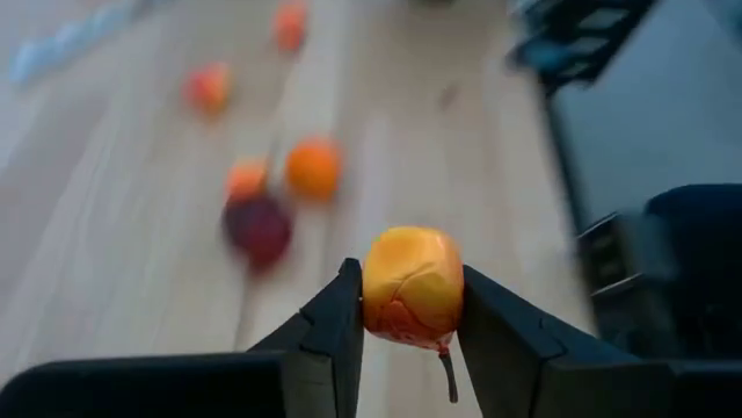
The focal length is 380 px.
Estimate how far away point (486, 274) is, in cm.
26.0
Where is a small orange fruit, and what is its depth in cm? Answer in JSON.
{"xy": [313, 161], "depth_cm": 25.1}
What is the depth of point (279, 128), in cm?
30.8
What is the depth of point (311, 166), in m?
0.25
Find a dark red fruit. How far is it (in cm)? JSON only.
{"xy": [259, 225], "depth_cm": 21.8}
